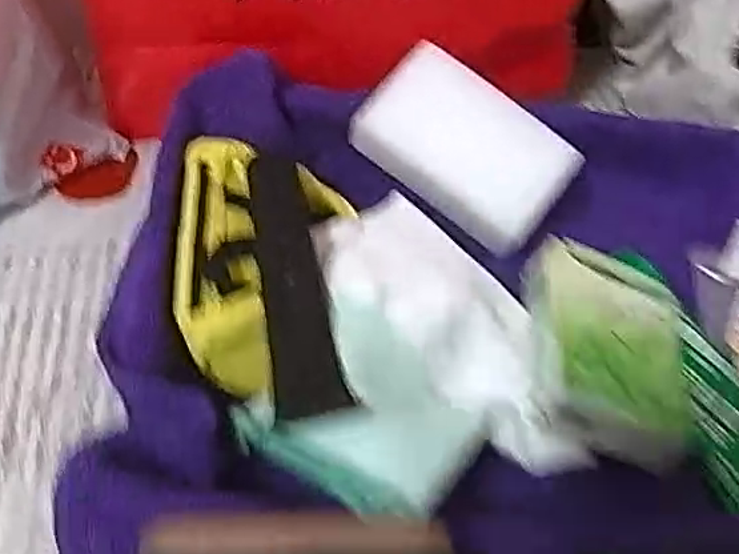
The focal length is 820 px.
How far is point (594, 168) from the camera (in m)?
0.36
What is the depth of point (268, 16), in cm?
33.2
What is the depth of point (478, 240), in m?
0.33
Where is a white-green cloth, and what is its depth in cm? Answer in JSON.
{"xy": [393, 352], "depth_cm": 25.2}
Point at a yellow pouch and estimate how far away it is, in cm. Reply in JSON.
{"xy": [216, 263], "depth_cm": 28.5}
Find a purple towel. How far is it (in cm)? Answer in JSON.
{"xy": [642, 183], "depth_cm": 36.2}
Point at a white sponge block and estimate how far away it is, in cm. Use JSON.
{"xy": [469, 143], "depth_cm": 31.3}
